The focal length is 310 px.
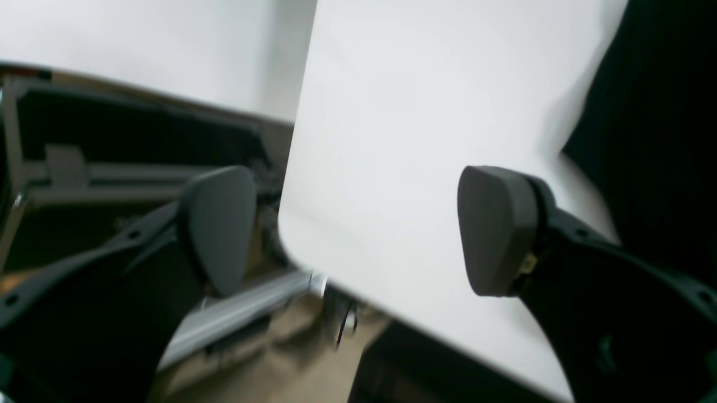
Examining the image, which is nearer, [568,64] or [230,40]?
[568,64]

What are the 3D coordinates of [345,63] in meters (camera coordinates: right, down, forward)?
(-0.020, -0.144, 0.309)

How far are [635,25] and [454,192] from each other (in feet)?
0.514

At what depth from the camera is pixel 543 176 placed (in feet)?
0.729

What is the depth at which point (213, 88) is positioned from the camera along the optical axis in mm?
457

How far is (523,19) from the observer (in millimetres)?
225

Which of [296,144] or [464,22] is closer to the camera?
[464,22]

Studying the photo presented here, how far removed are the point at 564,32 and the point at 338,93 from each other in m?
0.197

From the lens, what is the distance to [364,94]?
0.299 metres

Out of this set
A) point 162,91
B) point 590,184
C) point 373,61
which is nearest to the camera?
point 590,184

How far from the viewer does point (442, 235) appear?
26.1cm

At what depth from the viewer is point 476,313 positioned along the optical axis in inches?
9.81

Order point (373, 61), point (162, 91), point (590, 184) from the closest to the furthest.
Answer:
point (590, 184) → point (373, 61) → point (162, 91)

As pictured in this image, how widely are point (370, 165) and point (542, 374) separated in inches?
8.71

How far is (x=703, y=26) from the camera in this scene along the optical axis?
0.173 meters

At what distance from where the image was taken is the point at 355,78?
30.3 cm

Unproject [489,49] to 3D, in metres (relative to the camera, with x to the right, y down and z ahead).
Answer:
(0.098, -0.122, 0.238)

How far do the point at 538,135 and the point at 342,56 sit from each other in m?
0.202

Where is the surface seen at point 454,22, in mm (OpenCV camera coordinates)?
(74, -152, 251)

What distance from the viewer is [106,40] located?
1.191ft

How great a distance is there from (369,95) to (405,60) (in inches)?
1.82

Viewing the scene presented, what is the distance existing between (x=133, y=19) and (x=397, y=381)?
0.738m

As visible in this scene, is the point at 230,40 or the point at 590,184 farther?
the point at 230,40
